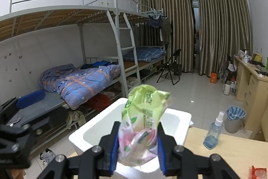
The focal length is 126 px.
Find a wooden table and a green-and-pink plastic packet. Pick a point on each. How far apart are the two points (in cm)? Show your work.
Wooden table: pixel (229, 158), depth ≈ 26.1 cm
Green-and-pink plastic packet: pixel (143, 127), depth ≈ 9.6 cm
Difference in the image plane ≈ 31.9 cm
Depth difference = 26.1 - 9.6 = 16.5 cm
Total distance = √(difference in the image plane² + depth difference²) = √(31.9² + 16.5²) = 35.9 cm
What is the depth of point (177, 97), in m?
2.15
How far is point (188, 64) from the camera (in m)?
3.23
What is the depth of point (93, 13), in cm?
147.9
